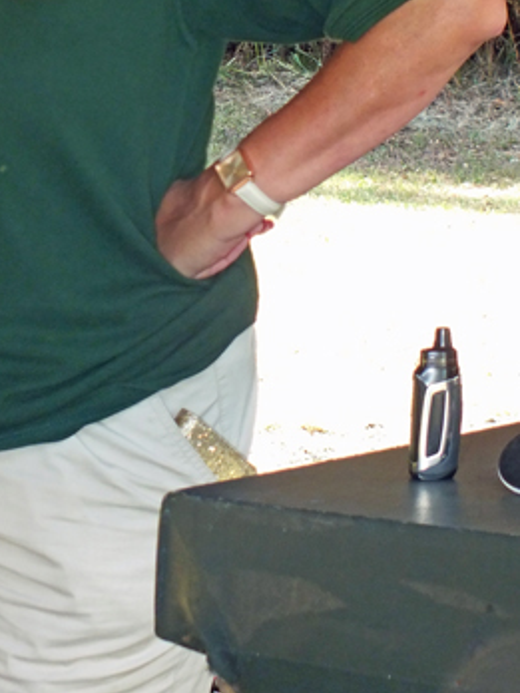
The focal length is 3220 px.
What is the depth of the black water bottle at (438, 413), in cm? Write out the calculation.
Opposite edges: (440, 327), (433, 480)
Actual size: about 9.3 cm
Size in pixels = sqrt((440 - 433)^2 + (480 - 327)^2) = 153 px
Distance = focal length * actual size / size in pixels = 3220 * 9.3 / 153 = 195.7 cm
